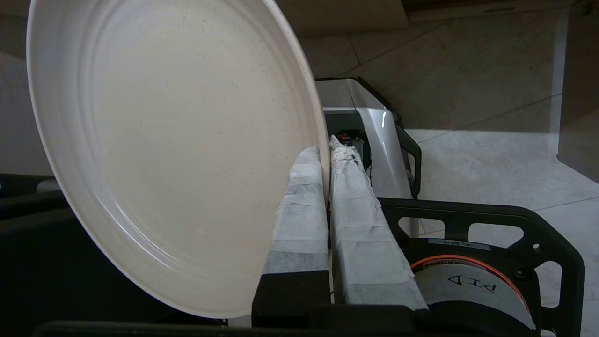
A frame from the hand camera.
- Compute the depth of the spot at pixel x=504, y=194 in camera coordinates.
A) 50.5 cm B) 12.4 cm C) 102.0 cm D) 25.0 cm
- C
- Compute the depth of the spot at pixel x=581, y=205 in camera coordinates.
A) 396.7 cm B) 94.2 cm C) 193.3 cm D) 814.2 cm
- B
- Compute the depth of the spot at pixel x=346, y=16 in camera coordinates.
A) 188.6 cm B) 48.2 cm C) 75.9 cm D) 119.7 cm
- C
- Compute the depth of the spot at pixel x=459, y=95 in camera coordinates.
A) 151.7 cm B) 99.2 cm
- B
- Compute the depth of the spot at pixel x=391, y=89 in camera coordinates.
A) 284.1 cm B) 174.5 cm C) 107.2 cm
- C
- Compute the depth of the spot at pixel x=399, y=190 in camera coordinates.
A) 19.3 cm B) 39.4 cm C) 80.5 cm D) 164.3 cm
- C
